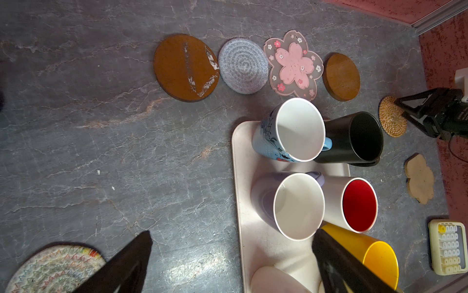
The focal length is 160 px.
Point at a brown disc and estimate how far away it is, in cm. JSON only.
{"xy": [342, 79], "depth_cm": 39.4}
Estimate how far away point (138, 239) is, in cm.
8.5
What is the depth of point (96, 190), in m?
0.233
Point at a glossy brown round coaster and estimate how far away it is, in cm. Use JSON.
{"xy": [186, 66], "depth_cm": 28.1}
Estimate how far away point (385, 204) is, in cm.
41.1
